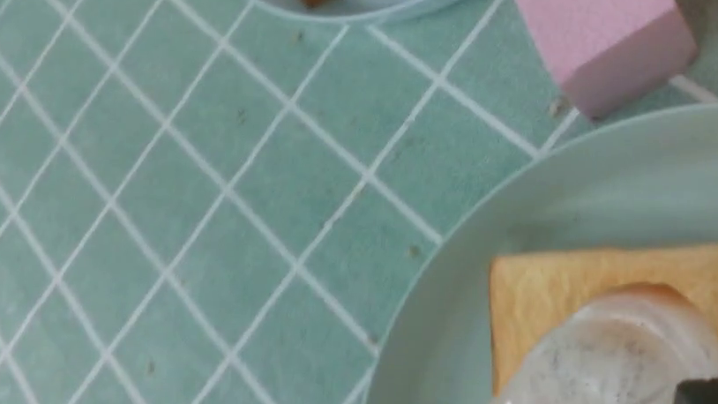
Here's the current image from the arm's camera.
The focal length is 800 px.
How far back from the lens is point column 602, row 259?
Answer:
20.3 cm.
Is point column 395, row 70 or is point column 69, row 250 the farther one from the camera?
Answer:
Point column 69, row 250.
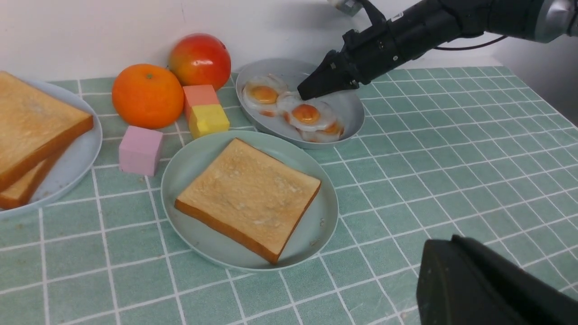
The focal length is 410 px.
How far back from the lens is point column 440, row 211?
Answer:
53.3 cm.
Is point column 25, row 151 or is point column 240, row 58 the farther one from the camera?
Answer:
Point column 240, row 58.
